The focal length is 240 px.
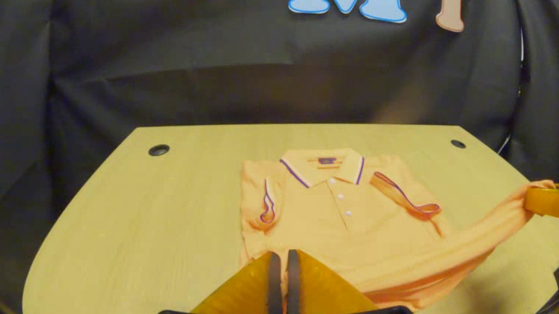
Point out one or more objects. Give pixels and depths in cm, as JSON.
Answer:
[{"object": "table", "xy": [142, 230], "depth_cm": 31.3}]

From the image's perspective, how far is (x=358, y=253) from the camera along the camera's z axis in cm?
29.6

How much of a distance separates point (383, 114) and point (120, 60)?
905mm

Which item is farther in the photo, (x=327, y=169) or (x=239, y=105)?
(x=239, y=105)

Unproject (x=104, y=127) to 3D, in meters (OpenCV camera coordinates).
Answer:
(-0.673, -0.120, 0.721)

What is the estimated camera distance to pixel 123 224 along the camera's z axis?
0.32 m

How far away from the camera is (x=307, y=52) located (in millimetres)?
608

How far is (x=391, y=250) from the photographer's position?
0.29m

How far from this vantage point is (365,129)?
678mm

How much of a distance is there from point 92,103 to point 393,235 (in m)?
1.01

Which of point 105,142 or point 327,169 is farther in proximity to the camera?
point 105,142

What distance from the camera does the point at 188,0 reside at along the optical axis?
0.52 metres

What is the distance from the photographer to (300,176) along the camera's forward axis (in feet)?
1.54

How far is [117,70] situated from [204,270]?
75.4cm

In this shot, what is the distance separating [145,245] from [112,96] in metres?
0.67

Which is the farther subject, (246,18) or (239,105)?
(239,105)

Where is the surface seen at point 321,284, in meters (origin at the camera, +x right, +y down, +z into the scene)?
(0.021, 0.073, 0.102)

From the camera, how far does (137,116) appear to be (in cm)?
70.6
